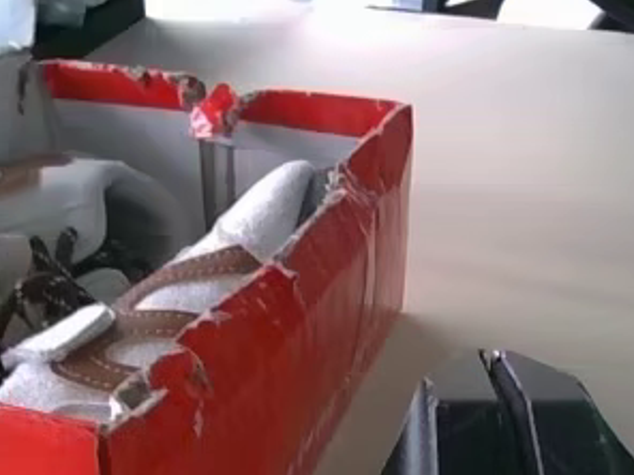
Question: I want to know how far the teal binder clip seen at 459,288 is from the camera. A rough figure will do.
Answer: I can't answer that: there isn't a teal binder clip in the photo.

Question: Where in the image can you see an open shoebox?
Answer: 163,467

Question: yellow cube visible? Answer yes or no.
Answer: no

